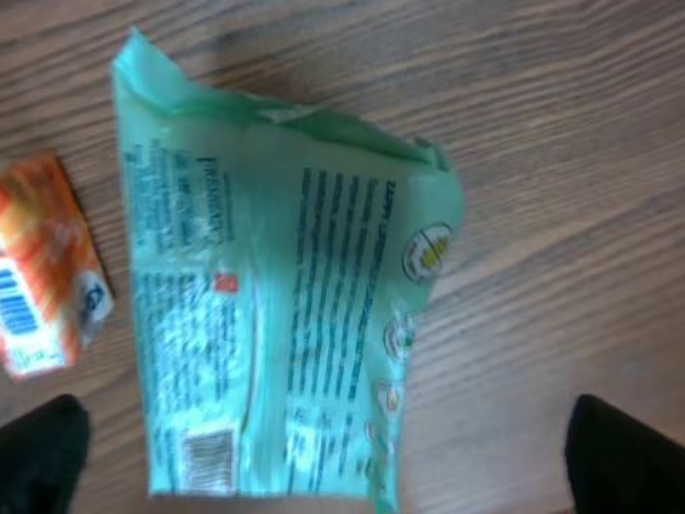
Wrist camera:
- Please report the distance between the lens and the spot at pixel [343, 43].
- Looks like 181 millimetres.
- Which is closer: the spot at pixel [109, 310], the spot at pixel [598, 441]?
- I'd say the spot at pixel [598, 441].
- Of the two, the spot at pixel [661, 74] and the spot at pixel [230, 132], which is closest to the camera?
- The closer one is the spot at pixel [230, 132].
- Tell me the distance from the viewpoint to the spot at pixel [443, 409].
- Roughly 259 millimetres.
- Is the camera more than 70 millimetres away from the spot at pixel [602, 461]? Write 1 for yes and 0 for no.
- 1
